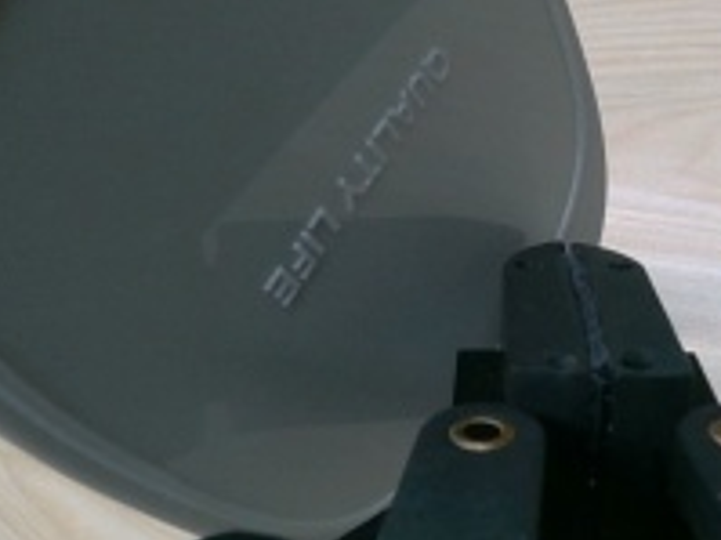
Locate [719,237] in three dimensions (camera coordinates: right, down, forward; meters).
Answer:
(0.105, -0.009, 0.216)

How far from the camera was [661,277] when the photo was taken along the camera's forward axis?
22.0 cm

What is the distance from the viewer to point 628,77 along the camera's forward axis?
0.278 meters

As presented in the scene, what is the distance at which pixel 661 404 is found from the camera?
0.074 meters

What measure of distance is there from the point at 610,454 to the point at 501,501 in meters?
0.019

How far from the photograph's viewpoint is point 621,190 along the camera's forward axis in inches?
9.76

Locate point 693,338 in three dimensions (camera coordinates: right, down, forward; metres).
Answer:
(0.091, 0.019, 0.203)

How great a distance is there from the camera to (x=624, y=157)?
0.838 ft

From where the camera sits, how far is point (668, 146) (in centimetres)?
24.7

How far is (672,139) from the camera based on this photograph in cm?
24.8

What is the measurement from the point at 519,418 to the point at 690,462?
1.6 centimetres

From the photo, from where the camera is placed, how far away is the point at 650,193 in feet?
0.788

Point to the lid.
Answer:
(222,168)

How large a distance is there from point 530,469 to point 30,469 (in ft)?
1.042
